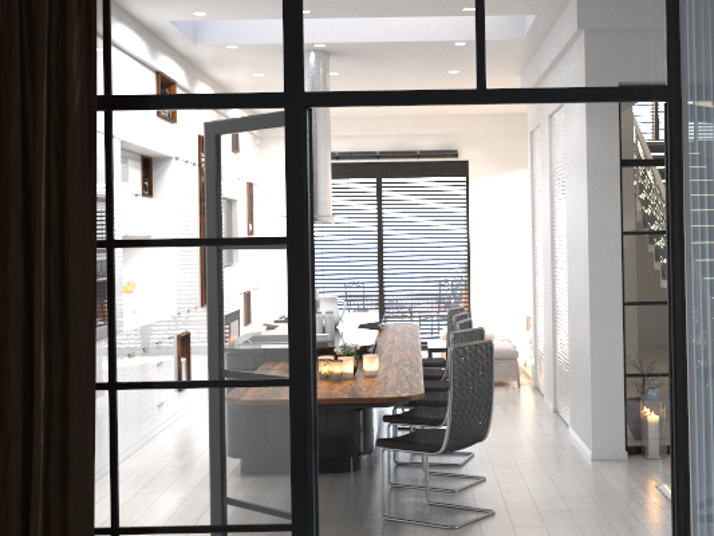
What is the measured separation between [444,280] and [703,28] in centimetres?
1308

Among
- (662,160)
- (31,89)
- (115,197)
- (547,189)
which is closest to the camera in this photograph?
(31,89)

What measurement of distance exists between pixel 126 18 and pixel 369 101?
0.93 meters

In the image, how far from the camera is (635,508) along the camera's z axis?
6944 millimetres

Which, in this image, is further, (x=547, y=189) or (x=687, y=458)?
(x=547, y=189)

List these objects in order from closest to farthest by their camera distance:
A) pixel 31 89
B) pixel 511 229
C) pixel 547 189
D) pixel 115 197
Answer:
1. pixel 31 89
2. pixel 115 197
3. pixel 547 189
4. pixel 511 229

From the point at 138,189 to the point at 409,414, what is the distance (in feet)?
12.8

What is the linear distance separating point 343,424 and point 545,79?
429 centimetres

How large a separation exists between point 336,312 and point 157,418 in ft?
18.1

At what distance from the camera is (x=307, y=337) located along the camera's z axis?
431 cm

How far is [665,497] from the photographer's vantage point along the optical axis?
283 inches

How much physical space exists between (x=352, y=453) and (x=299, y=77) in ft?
14.1

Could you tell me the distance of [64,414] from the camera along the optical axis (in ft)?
13.2

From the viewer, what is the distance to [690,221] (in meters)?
3.99

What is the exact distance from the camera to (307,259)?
4301mm

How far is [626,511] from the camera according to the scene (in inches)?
271

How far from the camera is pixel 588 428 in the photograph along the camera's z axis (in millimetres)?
8595

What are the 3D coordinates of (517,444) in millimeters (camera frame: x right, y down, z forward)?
(1247, 1364, 9191)

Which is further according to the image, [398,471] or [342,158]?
[342,158]

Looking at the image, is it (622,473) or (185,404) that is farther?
(622,473)

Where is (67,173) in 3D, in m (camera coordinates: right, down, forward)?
(-0.96, -0.31, 3.99)

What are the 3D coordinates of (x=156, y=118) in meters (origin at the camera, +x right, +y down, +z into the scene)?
(-0.73, -0.54, 4.34)

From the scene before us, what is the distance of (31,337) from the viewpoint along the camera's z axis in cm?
407
